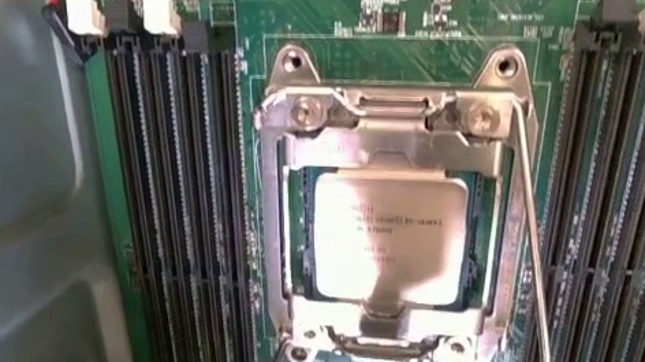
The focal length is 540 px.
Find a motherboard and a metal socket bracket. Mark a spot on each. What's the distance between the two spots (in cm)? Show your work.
Motherboard: pixel (316, 165), depth ~ 15.2 cm
Metal socket bracket: pixel (316, 122), depth ~ 14.5 cm
Offset in the image plane ~ 1.1 cm
Depth offset = 15.2 - 14.5 = 0.7 cm
Straight-line distance = sqrt(offset in the image plane**2 + depth offset**2) = sqrt(1.1**2 + 0.7**2) = 1.3 cm
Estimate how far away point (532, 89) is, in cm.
14.0
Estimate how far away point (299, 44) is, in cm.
14.5
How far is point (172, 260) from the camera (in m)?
0.175
